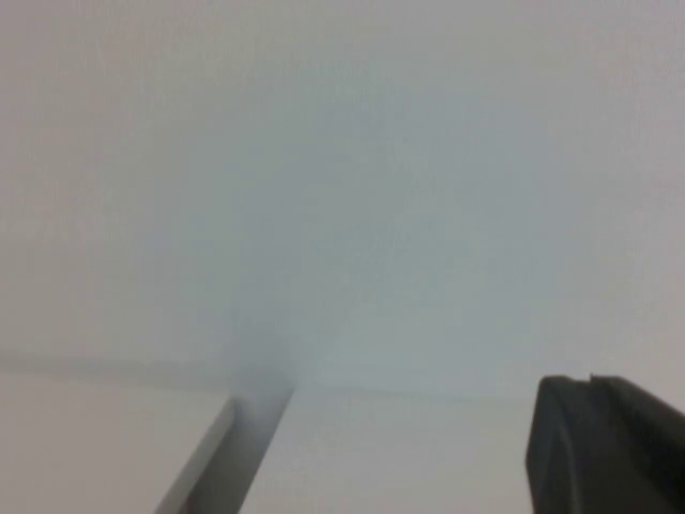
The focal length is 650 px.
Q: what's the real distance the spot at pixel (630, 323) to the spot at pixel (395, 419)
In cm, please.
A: 22.2 centimeters
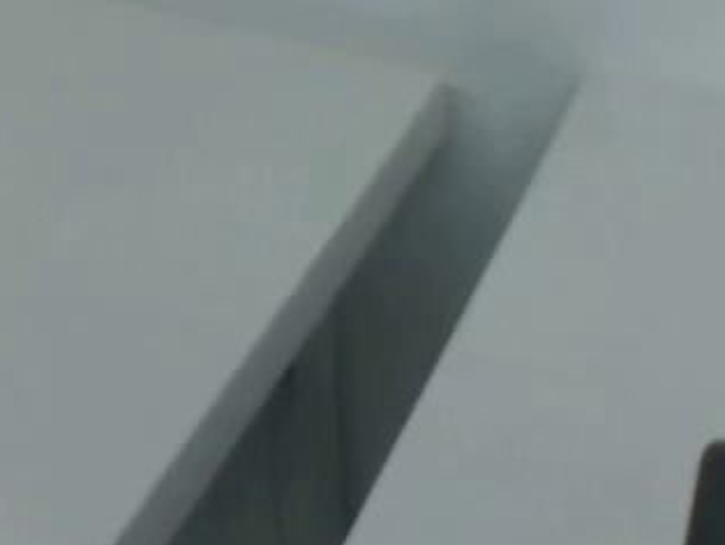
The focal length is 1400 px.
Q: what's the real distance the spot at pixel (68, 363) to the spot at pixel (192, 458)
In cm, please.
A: 6.3 centimeters
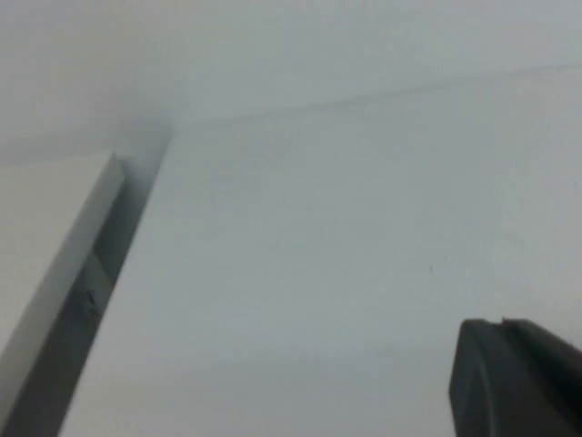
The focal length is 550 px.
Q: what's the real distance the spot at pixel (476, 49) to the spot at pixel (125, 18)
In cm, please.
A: 33.1 centimeters
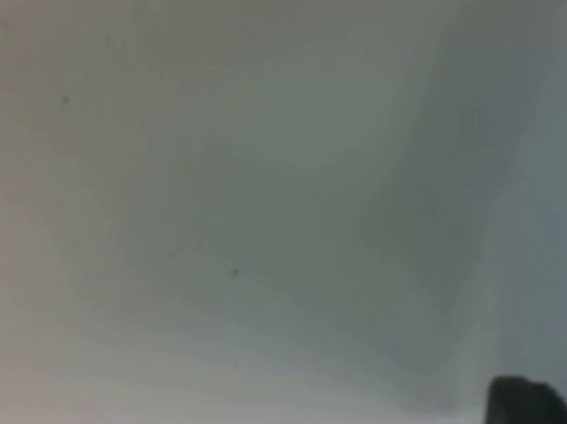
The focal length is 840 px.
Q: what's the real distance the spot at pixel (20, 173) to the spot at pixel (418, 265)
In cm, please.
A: 5.5 centimeters
